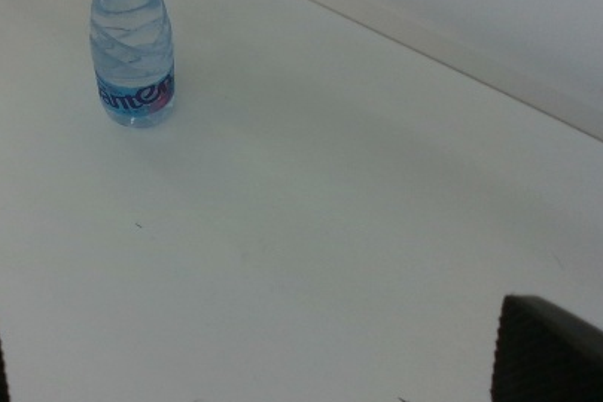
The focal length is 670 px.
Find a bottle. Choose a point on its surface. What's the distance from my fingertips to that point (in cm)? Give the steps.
Where the fingertips would meet: at (256, 377), depth ≈ 11.9 cm
Bottle: at (130, 27), depth ≈ 50.2 cm
Forward = object depth − fingertip depth = 50.2 − 11.9 = 38.3 cm
Right of the fingertips ≈ -7.0 cm
Down from the fingertips ≈ -15.7 cm
Distance = √(forward² + right² + down²) = √(38.3² + (-7.0)² + (-15.7)²) = 42.0 cm
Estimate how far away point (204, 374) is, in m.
0.484
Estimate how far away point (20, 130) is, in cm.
57.5
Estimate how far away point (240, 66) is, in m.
0.634
